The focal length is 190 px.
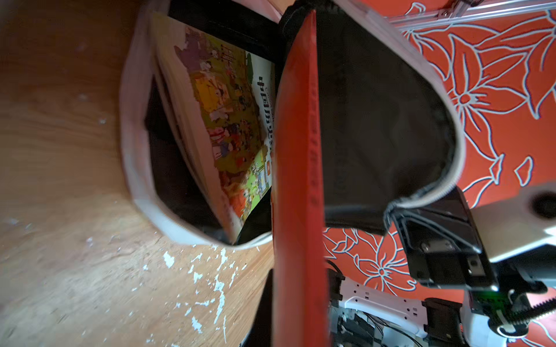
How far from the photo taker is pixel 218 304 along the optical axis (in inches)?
11.57

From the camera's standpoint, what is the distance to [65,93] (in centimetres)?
12.8

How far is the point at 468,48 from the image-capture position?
618mm

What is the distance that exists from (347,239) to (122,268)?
82.4cm

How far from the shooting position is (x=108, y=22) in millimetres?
144

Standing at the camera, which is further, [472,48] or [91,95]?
[472,48]

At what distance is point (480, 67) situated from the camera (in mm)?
612

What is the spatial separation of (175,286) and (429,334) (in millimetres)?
531

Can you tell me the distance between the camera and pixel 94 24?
0.137m

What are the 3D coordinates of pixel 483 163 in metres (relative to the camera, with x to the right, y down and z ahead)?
(0.658, -0.012, 0.635)

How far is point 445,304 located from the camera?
44.4 cm

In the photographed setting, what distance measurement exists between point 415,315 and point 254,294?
379mm

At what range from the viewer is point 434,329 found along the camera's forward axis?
0.426 meters

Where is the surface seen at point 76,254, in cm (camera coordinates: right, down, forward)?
(-14.9, 5.9, 14.1)

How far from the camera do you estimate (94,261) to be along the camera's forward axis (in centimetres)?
15.1

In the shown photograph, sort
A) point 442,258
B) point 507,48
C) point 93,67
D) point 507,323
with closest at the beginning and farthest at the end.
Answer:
point 93,67 → point 442,258 → point 507,323 → point 507,48

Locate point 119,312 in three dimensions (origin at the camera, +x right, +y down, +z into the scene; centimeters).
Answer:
(-14.2, 11.9, 17.1)

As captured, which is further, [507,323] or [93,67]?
[507,323]

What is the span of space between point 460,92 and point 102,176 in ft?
2.977

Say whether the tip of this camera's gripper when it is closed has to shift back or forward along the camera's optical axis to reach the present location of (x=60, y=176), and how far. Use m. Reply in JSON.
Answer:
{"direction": "forward", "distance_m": 0.035}

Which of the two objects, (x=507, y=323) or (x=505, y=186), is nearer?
(x=507, y=323)

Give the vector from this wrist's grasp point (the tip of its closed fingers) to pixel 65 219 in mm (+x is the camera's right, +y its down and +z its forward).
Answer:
(-149, -17, 39)

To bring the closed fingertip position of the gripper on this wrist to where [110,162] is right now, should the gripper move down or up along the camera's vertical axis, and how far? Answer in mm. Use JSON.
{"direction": "up", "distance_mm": 55}

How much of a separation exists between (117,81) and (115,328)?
0.643 ft

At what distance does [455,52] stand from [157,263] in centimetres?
93.0

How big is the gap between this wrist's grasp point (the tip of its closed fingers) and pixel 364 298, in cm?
52.1

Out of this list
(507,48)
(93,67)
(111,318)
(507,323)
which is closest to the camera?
(93,67)
